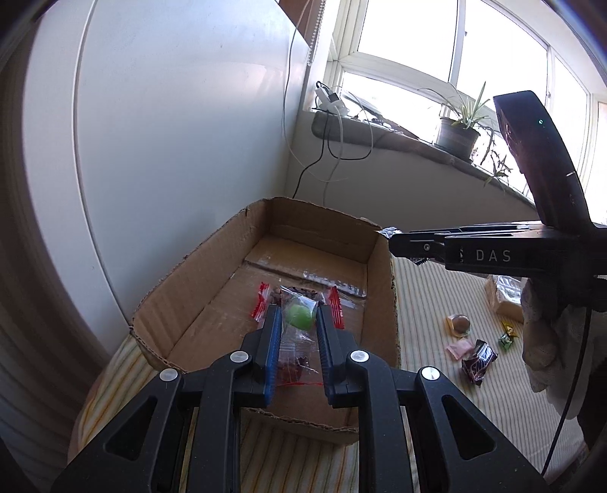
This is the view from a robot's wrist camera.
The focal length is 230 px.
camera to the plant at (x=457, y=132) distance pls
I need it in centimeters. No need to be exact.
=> 53 cm
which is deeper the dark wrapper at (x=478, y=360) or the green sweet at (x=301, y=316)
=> The dark wrapper
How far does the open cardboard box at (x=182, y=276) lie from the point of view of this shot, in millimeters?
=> 172 mm
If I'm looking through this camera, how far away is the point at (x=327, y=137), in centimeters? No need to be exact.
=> 58 cm
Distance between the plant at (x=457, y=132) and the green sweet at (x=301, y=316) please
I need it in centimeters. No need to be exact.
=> 75 cm
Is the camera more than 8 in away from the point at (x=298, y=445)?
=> No
